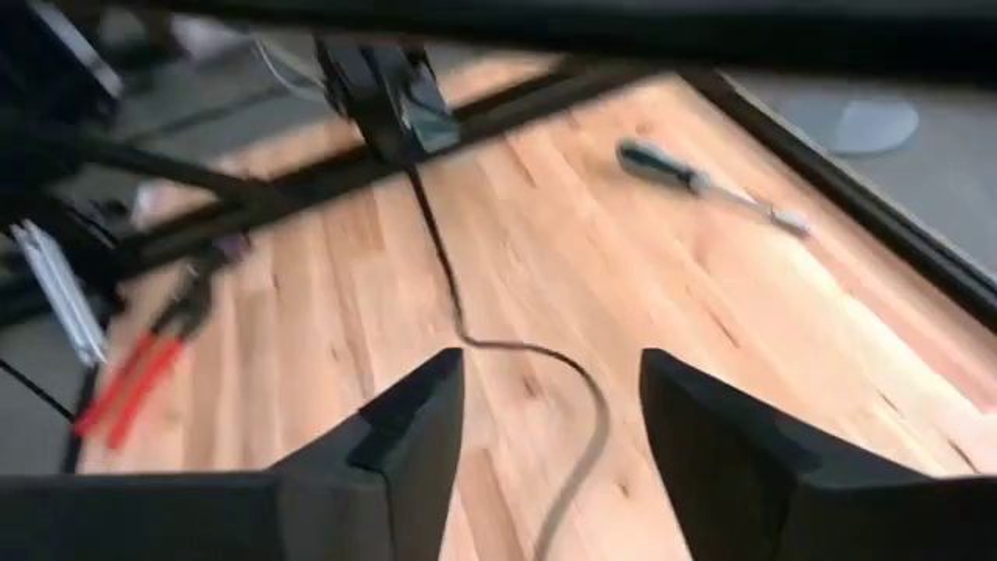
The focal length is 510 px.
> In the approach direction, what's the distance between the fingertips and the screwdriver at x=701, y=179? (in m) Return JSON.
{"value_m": 0.396}
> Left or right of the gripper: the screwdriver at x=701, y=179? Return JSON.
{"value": "right"}
